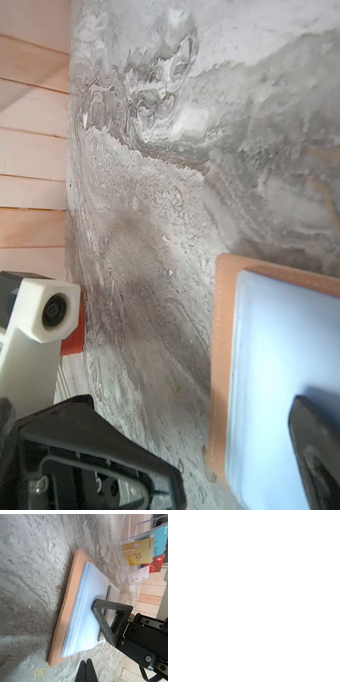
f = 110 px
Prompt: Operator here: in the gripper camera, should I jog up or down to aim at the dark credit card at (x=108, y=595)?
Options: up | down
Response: up

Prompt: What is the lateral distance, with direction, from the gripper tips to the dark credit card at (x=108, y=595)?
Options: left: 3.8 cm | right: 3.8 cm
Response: right: 3.8 cm

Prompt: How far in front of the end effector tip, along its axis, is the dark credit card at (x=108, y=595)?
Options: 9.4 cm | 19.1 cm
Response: 9.4 cm

